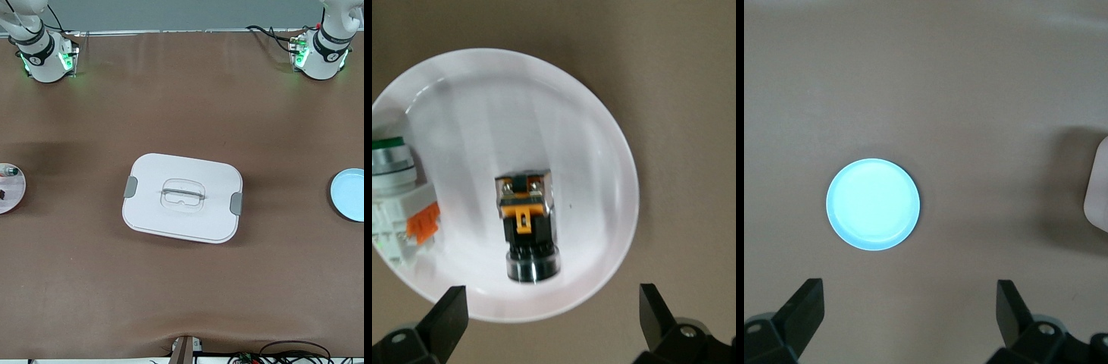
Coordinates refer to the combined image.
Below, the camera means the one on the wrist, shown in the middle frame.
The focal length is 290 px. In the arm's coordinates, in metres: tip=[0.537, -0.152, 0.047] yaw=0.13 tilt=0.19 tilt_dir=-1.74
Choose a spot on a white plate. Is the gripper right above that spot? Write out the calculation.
White plate: pixel (586, 136)
Where the gripper would land: (556, 268)
Error right in the image ≈ 0.018 m
Error up in the image ≈ 0.078 m
Image right, in the arm's axes = (cos(yaw), sin(yaw)) = (cos(0.13), sin(0.13)) = (0.992, 0.130)
Image up, in the arm's axes = (-sin(yaw), cos(yaw)) = (-0.130, 0.992)
Move = error right × image right + error up × image up = 0.018 × (0.992, 0.130) + 0.078 × (-0.130, 0.992) = (0.008, 0.080) m
Goal = tip + move = (0.537, -0.152) + (0.008, 0.080) = (0.545, -0.072) m
Length of the move = √(0.008² + 0.080²) = 0.080 m
Lined up (within 0.02 m)? 0.080 ≥ 0.02, so no
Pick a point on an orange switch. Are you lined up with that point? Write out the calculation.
Orange switch: pixel (527, 225)
Where the gripper would land: (556, 268)
Error right in the image ≈ -0.015 m
Error up in the image ≈ 0.032 m
Image right, in the arm's axes = (cos(yaw), sin(yaw)) = (cos(0.13), sin(0.13)) = (0.992, 0.130)
Image up, in the arm's axes = (-sin(yaw), cos(yaw)) = (-0.130, 0.992)
Move = error right × image right + error up × image up = -0.015 × (0.992, 0.130) + 0.032 × (-0.130, 0.992) = (-0.019, 0.030) m
Goal = tip + move = (0.537, -0.152) + (-0.019, 0.030) = (0.518, -0.122) m
Length of the move = √((-0.019)² + 0.030²) = 0.036 m
Lined up (within 0.02 m)? 0.036 ≥ 0.02, so no
